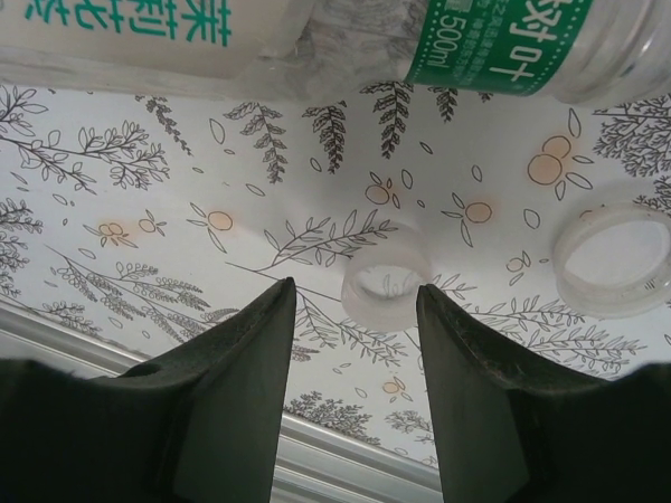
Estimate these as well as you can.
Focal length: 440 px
[request] A hand sweeping in sideways from the right side of the frame would come level with which one first, the wider white cap at <625, 262> or the small translucent cap at <386, 281>?
Options: the small translucent cap | the wider white cap
[reply] the wider white cap
[request] Answer true or false: the small translucent cap at <386, 281> is to the left of the wider white cap at <625, 262>.
Options: true | false
[reply] true
